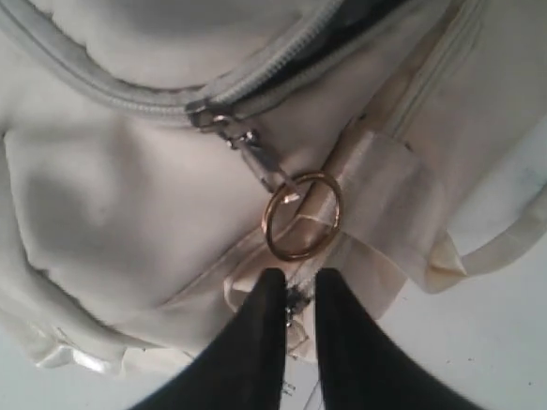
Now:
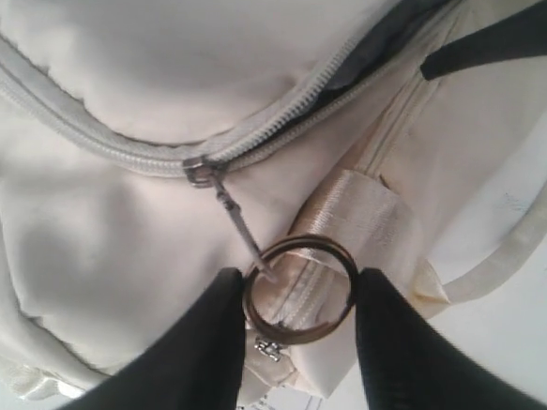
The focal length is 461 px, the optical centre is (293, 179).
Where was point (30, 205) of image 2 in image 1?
[37, 157]
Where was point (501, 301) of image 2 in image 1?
[517, 276]
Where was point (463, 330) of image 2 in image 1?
[477, 305]
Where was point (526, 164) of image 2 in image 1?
[546, 137]
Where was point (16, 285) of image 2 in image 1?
[24, 236]
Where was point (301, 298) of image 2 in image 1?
moved
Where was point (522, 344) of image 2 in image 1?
[538, 320]
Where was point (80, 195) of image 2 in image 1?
[88, 147]
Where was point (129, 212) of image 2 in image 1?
[138, 165]
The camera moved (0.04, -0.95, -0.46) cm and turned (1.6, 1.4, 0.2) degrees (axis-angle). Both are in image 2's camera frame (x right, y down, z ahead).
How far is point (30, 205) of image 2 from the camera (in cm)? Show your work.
In image 1: (37, 157)
Lens distortion: small
Corrected for the turn = (37, 157) rotated by (-1.6, -1.4, -0.2) degrees = (22, 171)
Shift in y = 171 - 205 = -34 px
Pixels from centre = 171 - 179 = -8 px
Depth = (focal length × move down - pixels from centre × move ahead) / shift = (461 × (-0.95) - (-8) × (-0.46)) / (-34) = (-437.95 - 3.68) / (-34) = -441.63 / (-34) = 13.0 cm
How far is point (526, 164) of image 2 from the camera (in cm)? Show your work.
In image 1: (546, 137)
Lens distortion: small
Corrected for the turn = (546, 137) rotated by (-1.6, -1.4, -0.2) degrees = (531, 150)
Shift in y = 150 - 164 = -14 px
Pixels from centre = 150 - 179 = -29 px
Depth = (focal length × move down - pixels from centre × move ahead) / shift = (461 × (-0.95) - (-29) × (-0.46)) / (-14) = (-437.95 - 13.34) / (-14) = -451.29 / (-14) = 32.2 cm
